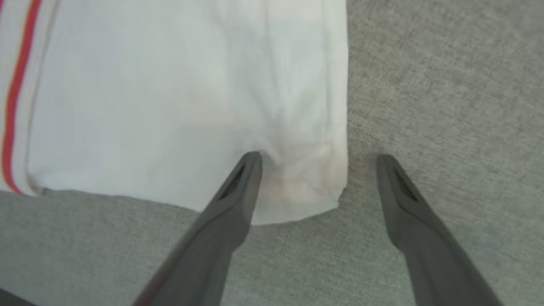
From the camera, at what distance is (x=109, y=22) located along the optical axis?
10.1cm

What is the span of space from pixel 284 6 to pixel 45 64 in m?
0.09

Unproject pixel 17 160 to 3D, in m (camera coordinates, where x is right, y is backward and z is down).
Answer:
(-0.099, -0.123, 0.003)

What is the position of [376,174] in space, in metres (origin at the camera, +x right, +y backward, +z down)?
(0.038, -0.104, 0.008)

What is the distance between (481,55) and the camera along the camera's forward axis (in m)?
0.09

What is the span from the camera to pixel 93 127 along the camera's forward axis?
0.377 feet

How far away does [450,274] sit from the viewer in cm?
6.1

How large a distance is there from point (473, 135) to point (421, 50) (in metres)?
0.04

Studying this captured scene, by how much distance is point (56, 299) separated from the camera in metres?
0.15

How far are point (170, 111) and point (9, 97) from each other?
62 millimetres

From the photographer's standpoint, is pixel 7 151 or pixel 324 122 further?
pixel 7 151

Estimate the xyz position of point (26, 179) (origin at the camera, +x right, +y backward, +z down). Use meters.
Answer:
(-0.098, -0.126, 0.010)

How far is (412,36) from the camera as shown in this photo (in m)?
0.09

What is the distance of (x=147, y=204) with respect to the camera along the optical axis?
0.12 m

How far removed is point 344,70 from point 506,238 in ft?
0.31

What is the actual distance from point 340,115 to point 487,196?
65 mm

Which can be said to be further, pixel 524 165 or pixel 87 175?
pixel 87 175

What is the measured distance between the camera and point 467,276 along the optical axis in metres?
0.06

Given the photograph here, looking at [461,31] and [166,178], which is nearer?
[461,31]

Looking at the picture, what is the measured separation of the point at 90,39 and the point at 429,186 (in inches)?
5.20

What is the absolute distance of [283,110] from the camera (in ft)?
0.32
